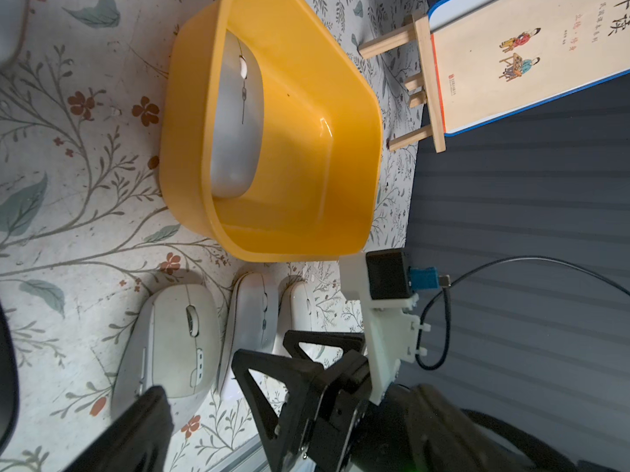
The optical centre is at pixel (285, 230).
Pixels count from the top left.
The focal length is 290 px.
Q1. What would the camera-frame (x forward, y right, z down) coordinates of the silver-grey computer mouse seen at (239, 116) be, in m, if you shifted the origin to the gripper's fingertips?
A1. (0.109, -0.032, -0.128)

